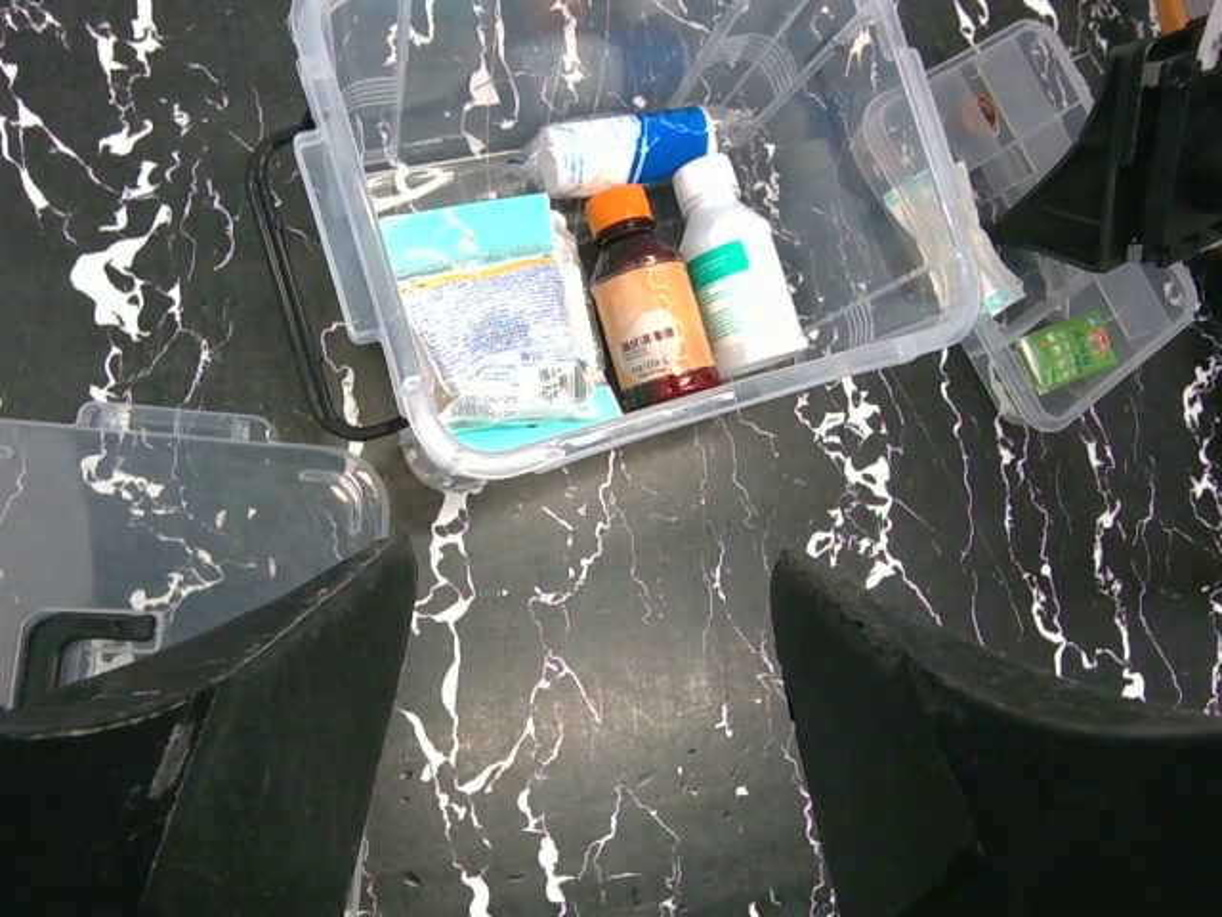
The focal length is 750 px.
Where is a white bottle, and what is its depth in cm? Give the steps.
Position in the image: (749, 310)
Edge pixels: (692, 276), (776, 249)
Span in pixels = √((776 − 692)² + (276 − 249)²) = 88 px
Actual span ≈ 4.0 cm
Depth = focal length × actual span ÷ span in pixels = 750 × 4.0 ÷ 88 = 34.1 cm
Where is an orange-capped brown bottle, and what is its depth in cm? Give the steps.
Position in the image: (646, 304)
Edge pixels: (598, 307), (688, 281)
Span in pixels = √((688 − 598)² + (307 − 281)²) = 94 px
Actual span ≈ 4.1 cm
Depth = focal length × actual span ÷ span in pixels = 750 × 4.1 ÷ 94 = 32.7 cm
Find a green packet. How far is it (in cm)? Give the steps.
Position in the image: (1072, 348)
Edge pixels: (1055, 324), (1078, 378)
Span in pixels = √((1078 − 1055)² + (378 − 324)²) = 59 px
Actual span ≈ 3.4 cm
Depth = focal length × actual span ÷ span in pixels = 750 × 3.4 ÷ 59 = 43.2 cm
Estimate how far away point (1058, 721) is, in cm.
6.2
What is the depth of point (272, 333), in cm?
31.9
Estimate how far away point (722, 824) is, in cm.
35.4
